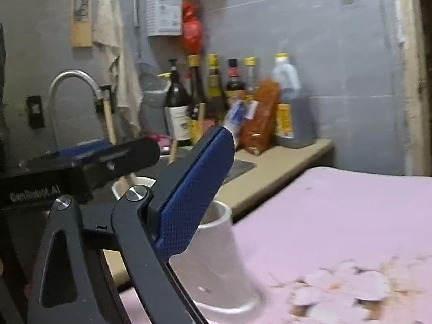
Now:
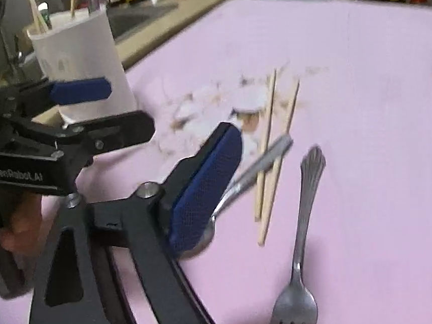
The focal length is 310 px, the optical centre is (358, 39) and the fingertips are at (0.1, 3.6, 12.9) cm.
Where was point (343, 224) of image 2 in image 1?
out of view
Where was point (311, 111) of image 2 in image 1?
[431, 297]
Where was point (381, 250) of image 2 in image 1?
out of view
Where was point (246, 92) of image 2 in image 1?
[365, 281]
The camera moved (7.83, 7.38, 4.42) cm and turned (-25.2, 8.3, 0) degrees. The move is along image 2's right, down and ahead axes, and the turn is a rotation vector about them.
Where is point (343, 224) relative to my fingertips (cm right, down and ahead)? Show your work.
Match in image 1: out of view, so can't triangulate
Depth by eye ≈ 17.0 cm
Right of the camera ≈ -1.0 cm
Down from the camera ≈ 11.6 cm
From the fingertips = (right, down, depth) - fingertips = (-1.0, 11.6, 17.0) - (0.1, 3.6, 12.9) = (-1.1, 8.0, 4.1) cm
Would the fingertips close on that exact spot? no
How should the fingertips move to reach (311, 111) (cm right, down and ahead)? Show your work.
Match in image 1: (431, 297)
Lens distortion: too large to triangulate
Depth by eye ≈ 28.1 cm
Right of the camera ≈ -4.4 cm
Down from the camera ≈ 6.7 cm
From the fingertips = (right, down, depth) - fingertips = (-4.4, 6.7, 28.1) - (0.1, 3.6, 12.9) = (-4.5, 3.1, 15.2) cm
Would the fingertips close on that exact spot? no
